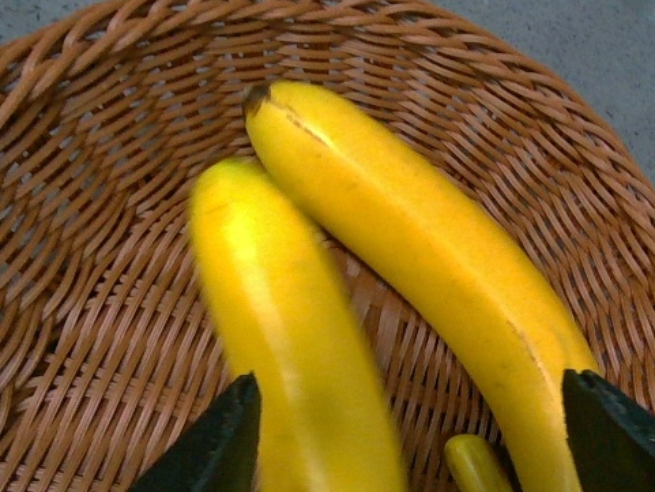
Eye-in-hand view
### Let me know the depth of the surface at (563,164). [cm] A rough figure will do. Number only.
21

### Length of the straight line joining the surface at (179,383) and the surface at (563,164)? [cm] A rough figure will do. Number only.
16

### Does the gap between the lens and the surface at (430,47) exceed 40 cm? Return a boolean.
false

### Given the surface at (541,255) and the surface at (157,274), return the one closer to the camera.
surface at (157,274)

